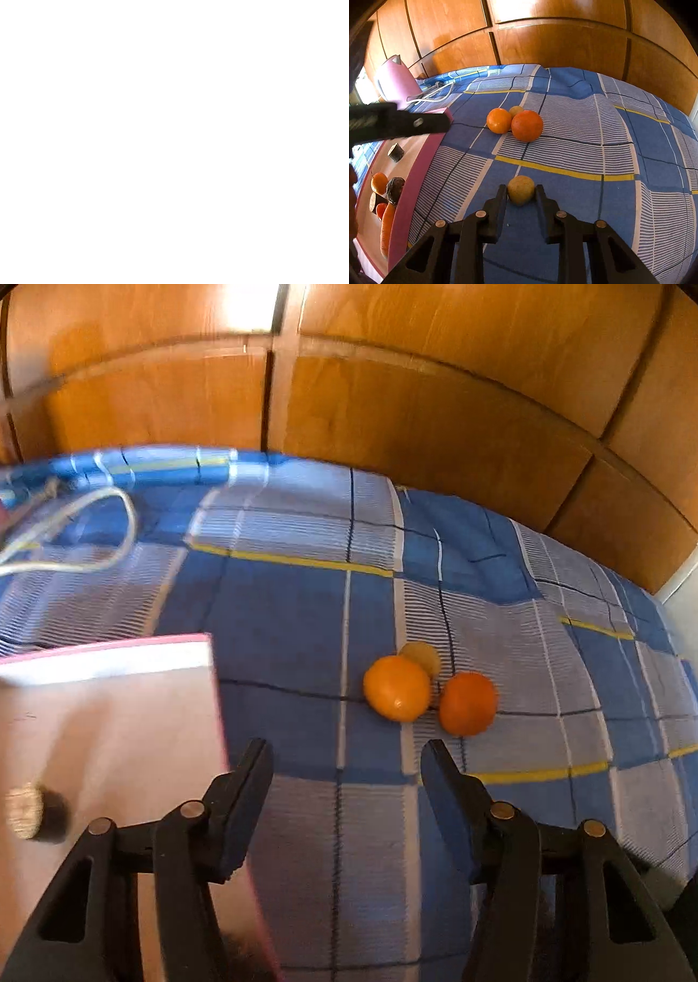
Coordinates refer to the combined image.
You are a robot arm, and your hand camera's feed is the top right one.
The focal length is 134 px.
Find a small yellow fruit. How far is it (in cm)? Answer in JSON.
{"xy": [520, 189], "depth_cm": 11.1}
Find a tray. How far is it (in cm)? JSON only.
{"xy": [421, 153], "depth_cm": 14.5}
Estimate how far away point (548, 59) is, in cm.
30.5
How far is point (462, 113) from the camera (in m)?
0.237
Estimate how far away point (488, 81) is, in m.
0.293
